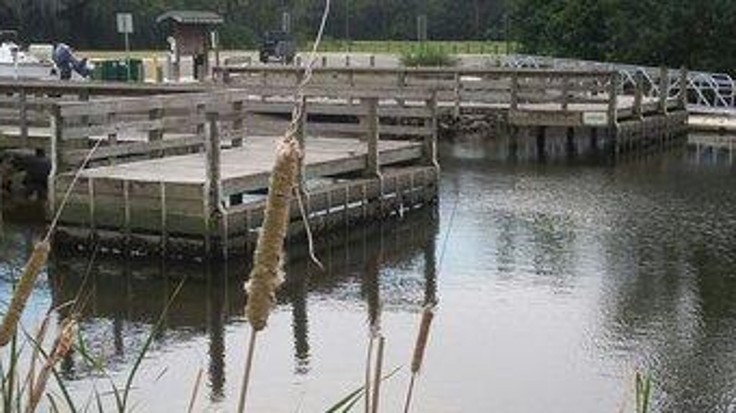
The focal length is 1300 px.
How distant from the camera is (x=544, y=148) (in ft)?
80.3

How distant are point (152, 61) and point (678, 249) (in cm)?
2251

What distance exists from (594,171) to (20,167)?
29.8ft

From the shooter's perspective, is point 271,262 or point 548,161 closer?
point 271,262

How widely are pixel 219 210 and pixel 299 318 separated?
6.70 feet

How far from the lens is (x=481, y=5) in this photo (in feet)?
202

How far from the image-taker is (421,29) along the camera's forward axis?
39.2 m

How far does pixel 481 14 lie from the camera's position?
6124cm

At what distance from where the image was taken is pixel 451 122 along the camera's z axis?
26.2 meters

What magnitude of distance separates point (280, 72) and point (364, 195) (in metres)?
10.1

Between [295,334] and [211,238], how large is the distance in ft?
8.00

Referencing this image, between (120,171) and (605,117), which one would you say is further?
(605,117)

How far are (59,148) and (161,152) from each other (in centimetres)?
231

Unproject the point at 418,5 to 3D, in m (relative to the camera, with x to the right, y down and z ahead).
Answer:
(2.45, -9.70, 62.37)

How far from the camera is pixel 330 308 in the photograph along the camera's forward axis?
1124cm

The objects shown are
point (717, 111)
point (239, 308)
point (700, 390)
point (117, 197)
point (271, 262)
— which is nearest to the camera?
point (271, 262)

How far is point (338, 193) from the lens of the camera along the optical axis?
14488 mm

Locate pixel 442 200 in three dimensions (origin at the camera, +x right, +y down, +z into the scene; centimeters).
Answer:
(102, -9, 1777)

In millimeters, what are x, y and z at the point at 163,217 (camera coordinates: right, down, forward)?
(-1998, 105, 12698)

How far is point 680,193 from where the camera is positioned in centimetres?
1835

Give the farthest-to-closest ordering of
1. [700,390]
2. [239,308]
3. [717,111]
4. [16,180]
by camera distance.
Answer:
[717,111] > [16,180] > [239,308] > [700,390]

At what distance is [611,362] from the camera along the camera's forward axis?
9.50 m

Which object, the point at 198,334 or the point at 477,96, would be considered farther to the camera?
the point at 477,96
